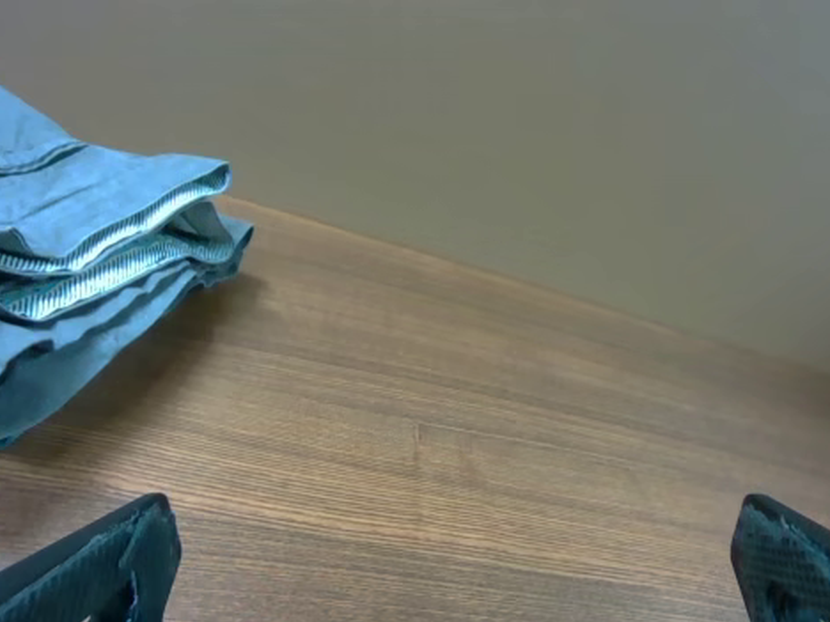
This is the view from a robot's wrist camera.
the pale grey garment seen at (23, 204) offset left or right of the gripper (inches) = 9 to the left
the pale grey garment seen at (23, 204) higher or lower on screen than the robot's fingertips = higher
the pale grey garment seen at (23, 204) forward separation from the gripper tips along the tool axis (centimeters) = 23
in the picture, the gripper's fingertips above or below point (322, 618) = above
